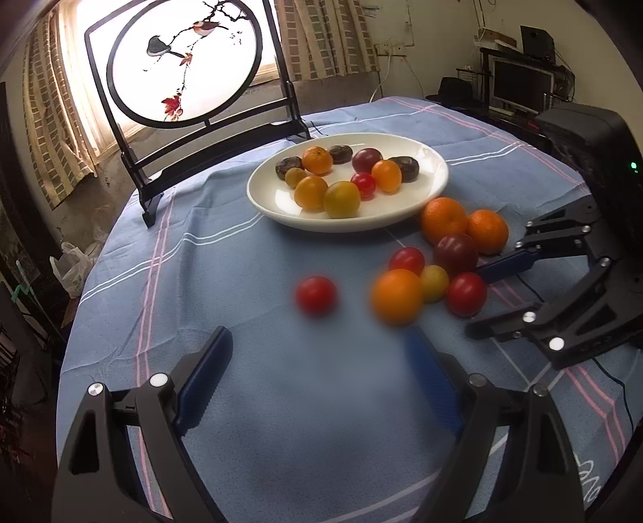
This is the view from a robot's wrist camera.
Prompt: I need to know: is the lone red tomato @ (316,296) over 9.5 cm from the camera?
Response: Yes

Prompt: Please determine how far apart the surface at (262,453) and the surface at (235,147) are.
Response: 48.2 cm

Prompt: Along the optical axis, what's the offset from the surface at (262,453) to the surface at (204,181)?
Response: 31.1 cm

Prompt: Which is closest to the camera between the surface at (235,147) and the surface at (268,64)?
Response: The surface at (235,147)

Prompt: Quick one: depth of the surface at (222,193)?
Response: 37.6 cm

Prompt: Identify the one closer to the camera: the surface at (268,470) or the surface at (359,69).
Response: The surface at (268,470)

